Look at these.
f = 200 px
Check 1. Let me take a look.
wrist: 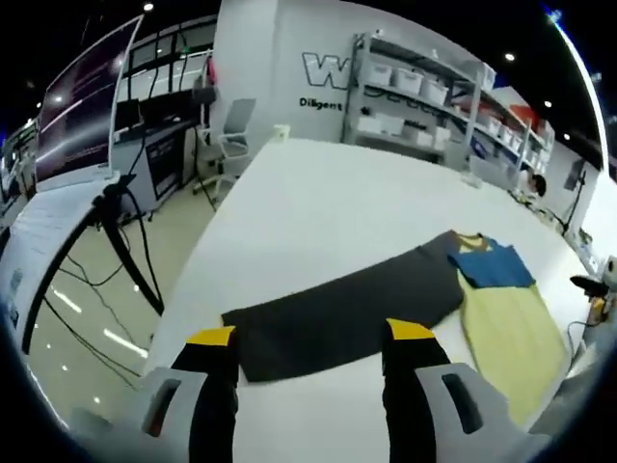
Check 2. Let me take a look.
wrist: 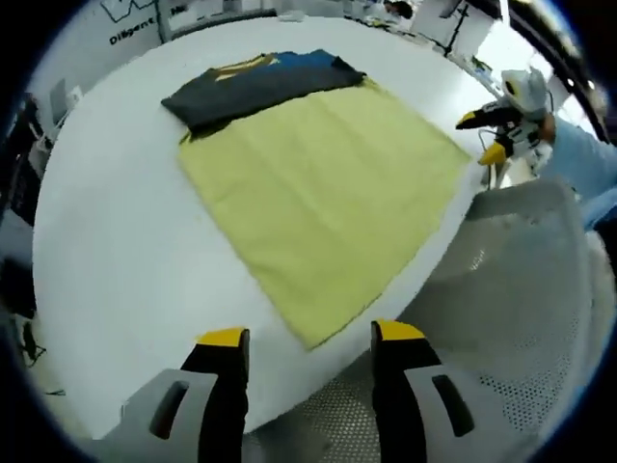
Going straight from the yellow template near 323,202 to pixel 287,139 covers 0.09 metres.
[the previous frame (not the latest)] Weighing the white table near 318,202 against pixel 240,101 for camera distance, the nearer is the white table near 318,202.
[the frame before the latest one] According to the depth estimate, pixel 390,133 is 2.10 metres from the camera.
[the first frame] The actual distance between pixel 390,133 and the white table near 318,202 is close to 2.20 metres.
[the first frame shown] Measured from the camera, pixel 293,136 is 2.42 metres away.
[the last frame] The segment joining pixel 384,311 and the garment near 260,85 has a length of 0.32 metres.
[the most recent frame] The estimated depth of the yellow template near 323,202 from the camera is 0.18 metres.
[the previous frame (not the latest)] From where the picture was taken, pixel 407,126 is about 2.13 metres away.
